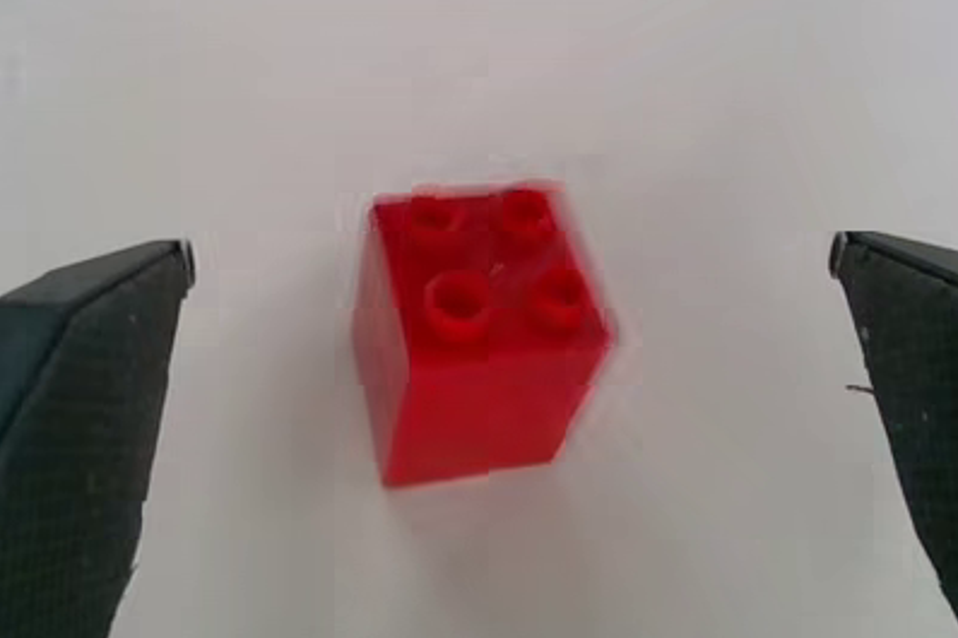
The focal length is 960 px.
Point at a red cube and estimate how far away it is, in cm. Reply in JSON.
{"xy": [485, 331], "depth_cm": 13.9}
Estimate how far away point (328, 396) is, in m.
0.17
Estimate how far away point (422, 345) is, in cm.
13.6
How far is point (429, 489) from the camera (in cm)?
15.9
